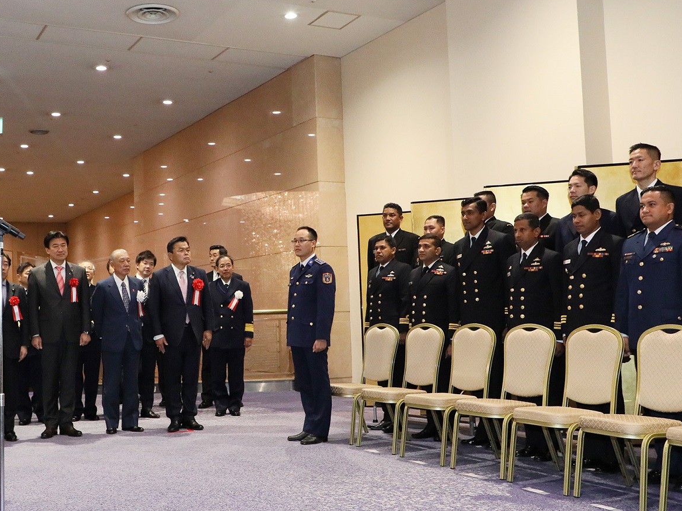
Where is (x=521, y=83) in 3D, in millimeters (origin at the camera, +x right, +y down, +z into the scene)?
(1690, -1628, 7811)

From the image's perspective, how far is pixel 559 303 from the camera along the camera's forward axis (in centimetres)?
550

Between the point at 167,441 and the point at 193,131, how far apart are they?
28.5 ft

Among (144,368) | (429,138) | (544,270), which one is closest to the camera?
(544,270)

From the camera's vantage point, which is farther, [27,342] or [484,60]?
[484,60]

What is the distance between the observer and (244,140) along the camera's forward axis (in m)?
12.5

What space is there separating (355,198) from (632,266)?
20.2 feet

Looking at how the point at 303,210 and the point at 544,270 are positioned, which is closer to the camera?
the point at 544,270

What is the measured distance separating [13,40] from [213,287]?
13.9 feet

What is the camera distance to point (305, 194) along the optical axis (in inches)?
432

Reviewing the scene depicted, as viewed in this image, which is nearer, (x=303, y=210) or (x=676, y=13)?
(x=676, y=13)

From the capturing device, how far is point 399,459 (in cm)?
540

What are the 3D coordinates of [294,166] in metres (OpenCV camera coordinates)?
(-0.67, -1.24, 11.21)

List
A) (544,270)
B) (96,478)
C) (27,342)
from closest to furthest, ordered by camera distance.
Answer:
1. (96,478)
2. (544,270)
3. (27,342)

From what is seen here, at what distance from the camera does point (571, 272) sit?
17.4 feet

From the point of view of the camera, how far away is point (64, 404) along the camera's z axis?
6612 millimetres

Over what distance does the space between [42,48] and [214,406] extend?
501 cm

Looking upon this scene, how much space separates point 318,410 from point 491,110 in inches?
147

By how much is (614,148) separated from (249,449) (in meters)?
4.16

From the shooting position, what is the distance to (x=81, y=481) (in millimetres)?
4615

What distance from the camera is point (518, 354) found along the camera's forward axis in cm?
514

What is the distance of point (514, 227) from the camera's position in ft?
20.3

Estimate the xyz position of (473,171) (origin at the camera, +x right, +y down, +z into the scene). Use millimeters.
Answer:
(1339, -861, 8370)
